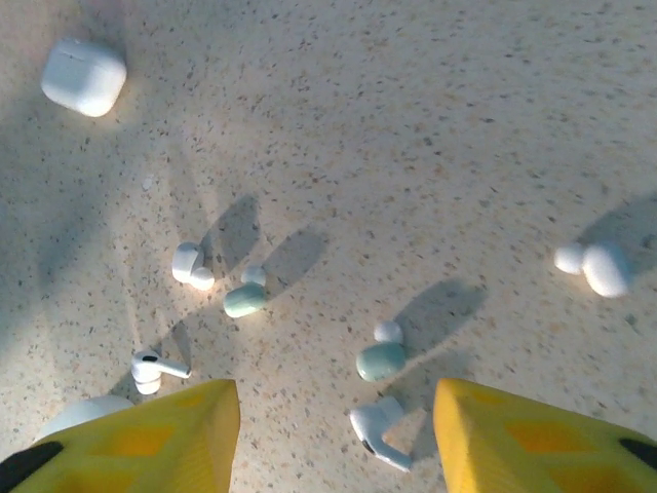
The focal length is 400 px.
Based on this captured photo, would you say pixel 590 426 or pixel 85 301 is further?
pixel 85 301

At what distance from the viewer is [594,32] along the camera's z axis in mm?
174

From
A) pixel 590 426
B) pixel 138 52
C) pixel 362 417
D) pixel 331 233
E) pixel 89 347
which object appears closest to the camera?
pixel 590 426

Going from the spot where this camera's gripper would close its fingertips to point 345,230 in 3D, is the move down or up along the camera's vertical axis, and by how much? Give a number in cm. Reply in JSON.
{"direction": "up", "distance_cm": 4.4}

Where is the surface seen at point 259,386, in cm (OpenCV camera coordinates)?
(-3.5, 6.8, 20.0)

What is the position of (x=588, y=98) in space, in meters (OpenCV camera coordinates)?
(0.111, -0.066, 0.171)

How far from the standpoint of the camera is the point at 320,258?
0.200 m

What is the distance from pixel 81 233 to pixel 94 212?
0.017 meters

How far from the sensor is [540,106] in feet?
0.581

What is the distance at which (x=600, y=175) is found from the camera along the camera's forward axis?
6.51 inches

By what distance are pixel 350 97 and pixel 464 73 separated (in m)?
0.057

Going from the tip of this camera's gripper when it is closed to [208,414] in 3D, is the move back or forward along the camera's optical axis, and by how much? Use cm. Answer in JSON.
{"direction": "back", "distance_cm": 2.0}

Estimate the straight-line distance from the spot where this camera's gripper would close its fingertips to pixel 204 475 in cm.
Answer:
3.3

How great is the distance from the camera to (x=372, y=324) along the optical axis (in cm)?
18.7

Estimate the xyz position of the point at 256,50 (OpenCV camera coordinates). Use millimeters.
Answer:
(-43, -116, 232)

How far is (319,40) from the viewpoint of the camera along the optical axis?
0.219 meters

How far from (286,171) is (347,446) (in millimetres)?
138

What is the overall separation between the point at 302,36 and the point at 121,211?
0.150 meters

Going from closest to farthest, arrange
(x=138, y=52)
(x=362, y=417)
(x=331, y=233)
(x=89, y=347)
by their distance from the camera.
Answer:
(x=362, y=417)
(x=331, y=233)
(x=89, y=347)
(x=138, y=52)

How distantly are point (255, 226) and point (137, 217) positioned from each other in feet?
0.269

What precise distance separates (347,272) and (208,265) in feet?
0.260

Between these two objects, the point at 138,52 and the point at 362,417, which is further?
the point at 138,52

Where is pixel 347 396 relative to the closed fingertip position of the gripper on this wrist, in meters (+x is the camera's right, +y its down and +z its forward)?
(0.007, 0.033, 0.092)

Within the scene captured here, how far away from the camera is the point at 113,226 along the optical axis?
0.812ft

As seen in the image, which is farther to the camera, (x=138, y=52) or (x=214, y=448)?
(x=138, y=52)

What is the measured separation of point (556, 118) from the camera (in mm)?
174

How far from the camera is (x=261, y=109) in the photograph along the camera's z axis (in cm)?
22.5
